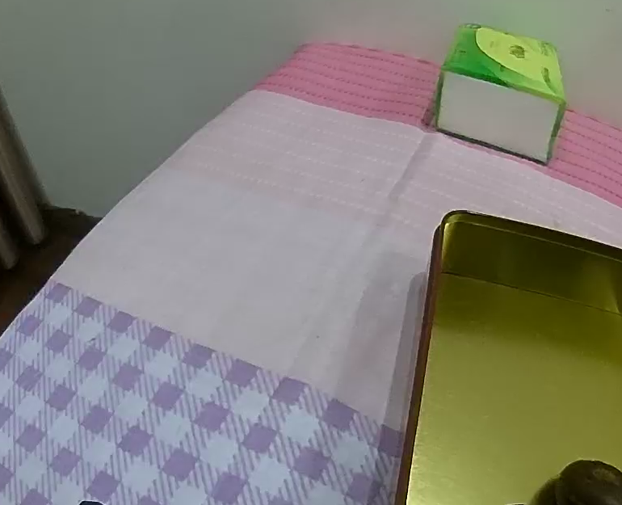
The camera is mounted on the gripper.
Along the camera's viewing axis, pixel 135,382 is 225 mm out.
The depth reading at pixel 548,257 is 245 mm.
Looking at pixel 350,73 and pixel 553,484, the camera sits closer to pixel 553,484.
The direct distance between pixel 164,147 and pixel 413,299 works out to 595 mm.
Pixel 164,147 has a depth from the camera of 749 mm.
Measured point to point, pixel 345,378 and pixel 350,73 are 336 mm apart.
